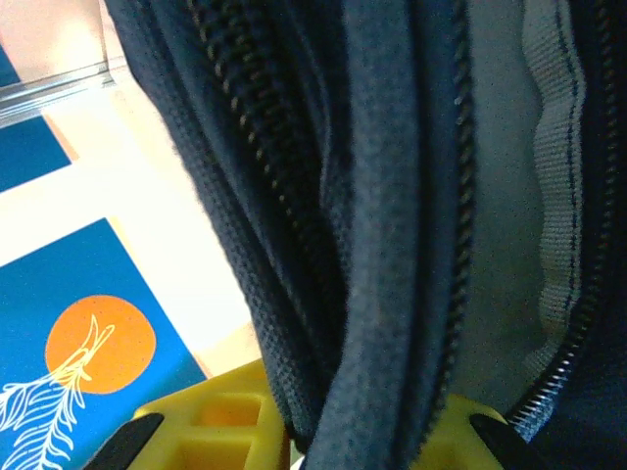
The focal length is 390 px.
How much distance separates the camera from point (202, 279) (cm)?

71.4

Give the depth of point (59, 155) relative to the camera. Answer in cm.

66.2

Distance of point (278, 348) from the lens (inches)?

2.5

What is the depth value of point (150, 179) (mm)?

712

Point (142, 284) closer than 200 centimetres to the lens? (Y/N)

Y

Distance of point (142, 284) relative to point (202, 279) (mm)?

103

